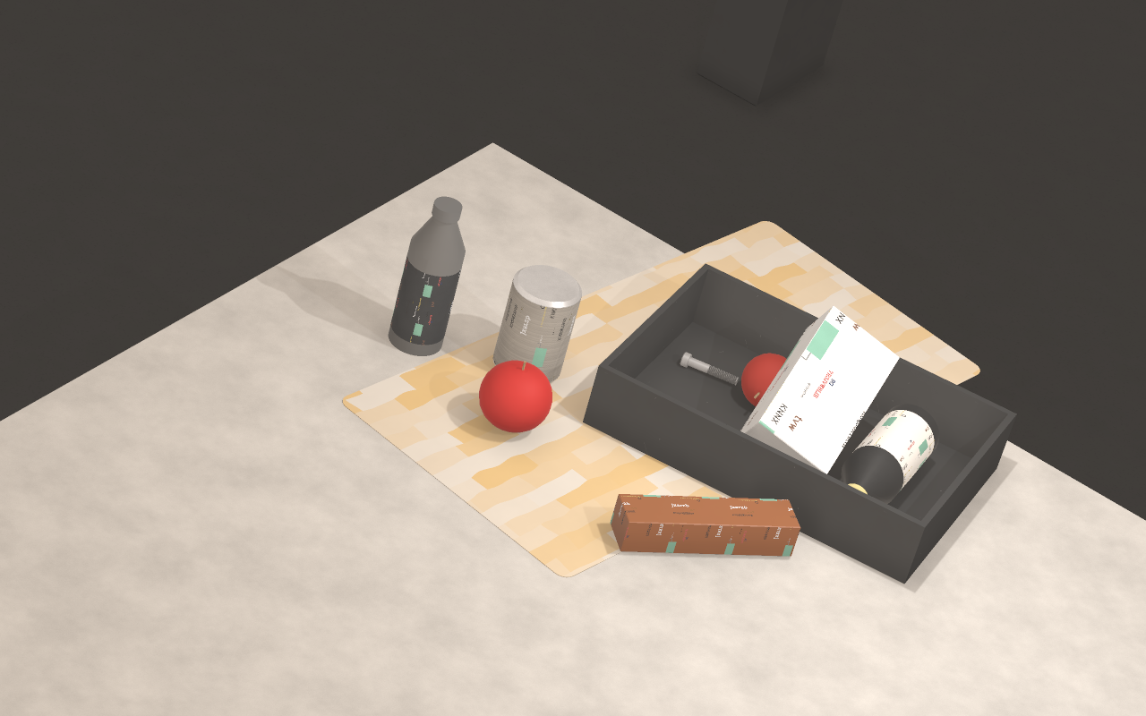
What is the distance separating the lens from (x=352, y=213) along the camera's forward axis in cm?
528.1

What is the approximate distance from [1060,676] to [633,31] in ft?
8.331

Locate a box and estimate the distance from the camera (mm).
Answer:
[705,525], 3559 mm

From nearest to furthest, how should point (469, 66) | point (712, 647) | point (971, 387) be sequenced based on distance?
point (712, 647)
point (971, 387)
point (469, 66)

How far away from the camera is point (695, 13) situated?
6008 mm

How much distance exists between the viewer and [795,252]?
160.66 inches

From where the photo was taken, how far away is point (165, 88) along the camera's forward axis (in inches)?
214.37

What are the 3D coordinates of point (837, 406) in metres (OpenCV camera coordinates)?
(0.274, 0.051, 3.677)

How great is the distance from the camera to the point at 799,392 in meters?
3.666

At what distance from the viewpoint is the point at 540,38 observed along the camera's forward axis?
5823mm

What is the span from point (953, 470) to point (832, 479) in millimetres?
236

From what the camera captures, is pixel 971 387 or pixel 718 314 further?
pixel 971 387

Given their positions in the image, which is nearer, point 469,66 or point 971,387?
point 971,387

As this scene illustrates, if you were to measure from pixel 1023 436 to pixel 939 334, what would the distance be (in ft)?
0.824

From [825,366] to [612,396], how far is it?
223 mm

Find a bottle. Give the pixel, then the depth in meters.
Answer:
[892,452], 3.687 meters

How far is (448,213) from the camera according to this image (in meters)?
3.663

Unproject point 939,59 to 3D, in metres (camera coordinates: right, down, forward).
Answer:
(0.627, -0.511, 6.071)

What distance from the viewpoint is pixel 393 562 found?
346.3cm
